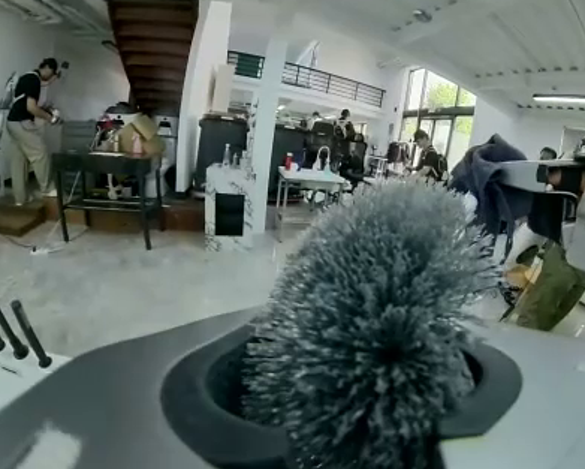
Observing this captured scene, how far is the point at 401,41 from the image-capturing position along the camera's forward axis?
196.1 cm

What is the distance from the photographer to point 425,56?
2.212m

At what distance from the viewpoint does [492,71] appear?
2.041 m

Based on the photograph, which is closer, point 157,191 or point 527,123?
point 157,191

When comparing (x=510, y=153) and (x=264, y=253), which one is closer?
(x=510, y=153)

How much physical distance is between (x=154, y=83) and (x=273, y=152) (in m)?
2.610

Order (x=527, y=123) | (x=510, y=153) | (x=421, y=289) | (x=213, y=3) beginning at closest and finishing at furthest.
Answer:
(x=421, y=289) < (x=510, y=153) < (x=213, y=3) < (x=527, y=123)

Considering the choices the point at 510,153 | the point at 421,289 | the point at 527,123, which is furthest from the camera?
the point at 527,123

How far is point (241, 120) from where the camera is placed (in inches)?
96.53

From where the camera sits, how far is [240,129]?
248.3cm

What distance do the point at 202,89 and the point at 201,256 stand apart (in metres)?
2.132

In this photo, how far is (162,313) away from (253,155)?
5.604 feet

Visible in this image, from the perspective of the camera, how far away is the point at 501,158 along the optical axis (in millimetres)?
179

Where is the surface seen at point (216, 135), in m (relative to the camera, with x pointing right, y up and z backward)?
(-0.921, 1.101, -2.467)

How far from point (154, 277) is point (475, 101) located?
7.185 m

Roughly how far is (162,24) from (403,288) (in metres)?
3.906

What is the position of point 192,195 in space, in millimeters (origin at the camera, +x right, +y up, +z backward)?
(-1229, 438, -2718)

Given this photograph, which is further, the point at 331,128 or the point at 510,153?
the point at 331,128

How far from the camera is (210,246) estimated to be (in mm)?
2283

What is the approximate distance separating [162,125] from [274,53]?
6.401 ft

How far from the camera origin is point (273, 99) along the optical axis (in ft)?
7.203

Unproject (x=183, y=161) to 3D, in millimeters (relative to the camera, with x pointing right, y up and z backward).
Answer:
(-1293, 798, -2501)

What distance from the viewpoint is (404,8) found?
148.8 cm
